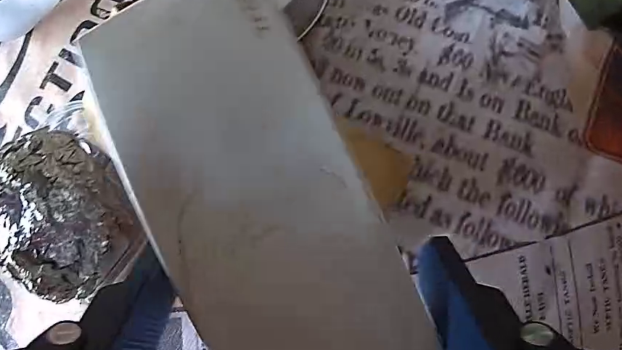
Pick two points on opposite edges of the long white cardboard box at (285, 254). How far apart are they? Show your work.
Physical size ≈ 4.5 cm
Opposite edges: (183, 304), (380, 209)
Apparent size = √((380 − 183)² + (304 − 209)²) = 219 px
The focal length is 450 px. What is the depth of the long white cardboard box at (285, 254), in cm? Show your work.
Depth = focal length × physical size ÷ apparent size = 450 × 4.5 ÷ 219 = 9.2 cm
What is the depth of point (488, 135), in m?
0.134
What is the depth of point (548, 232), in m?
0.118
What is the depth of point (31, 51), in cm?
20.7
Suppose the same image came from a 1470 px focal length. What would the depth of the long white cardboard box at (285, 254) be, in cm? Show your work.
Depth = focal length × physical size ÷ apparent size = 1470 × 4.5 ÷ 219 = 30.2 cm
